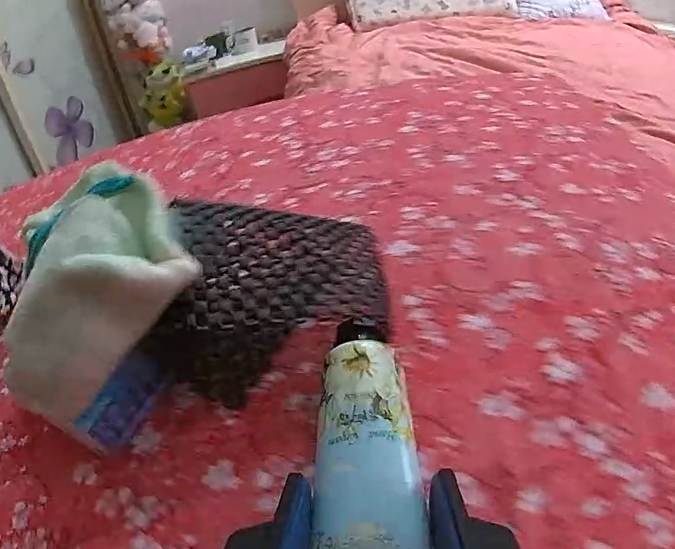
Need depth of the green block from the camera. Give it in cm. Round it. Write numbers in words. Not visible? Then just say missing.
missing
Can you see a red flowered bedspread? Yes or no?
yes
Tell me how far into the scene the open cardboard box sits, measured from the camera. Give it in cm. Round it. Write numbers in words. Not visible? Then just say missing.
missing
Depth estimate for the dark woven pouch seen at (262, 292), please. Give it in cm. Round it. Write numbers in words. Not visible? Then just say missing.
sixteen centimetres
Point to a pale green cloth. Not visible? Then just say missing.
(102, 292)
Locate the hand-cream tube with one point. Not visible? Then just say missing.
(370, 507)
